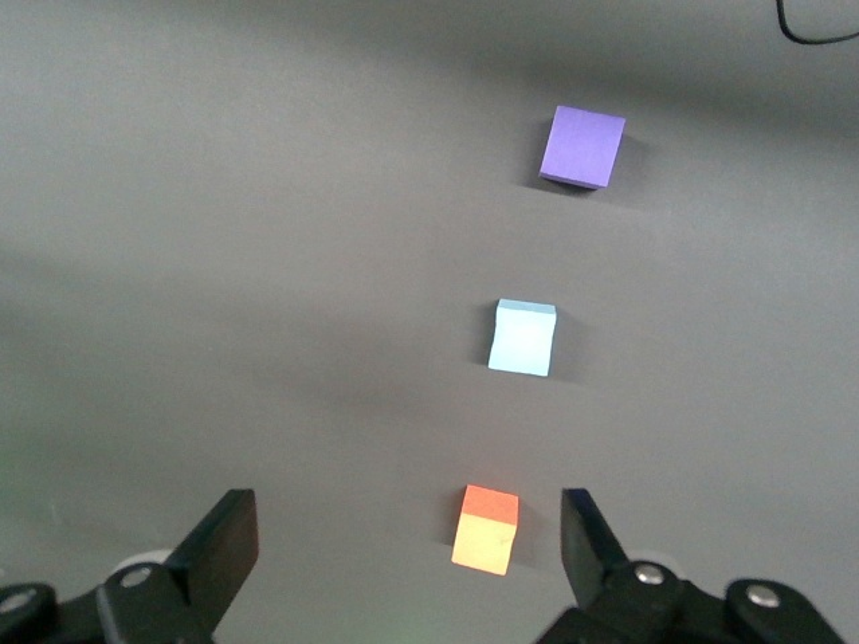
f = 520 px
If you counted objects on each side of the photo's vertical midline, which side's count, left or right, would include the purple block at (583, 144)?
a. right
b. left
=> a
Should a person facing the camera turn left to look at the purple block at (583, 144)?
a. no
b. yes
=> b
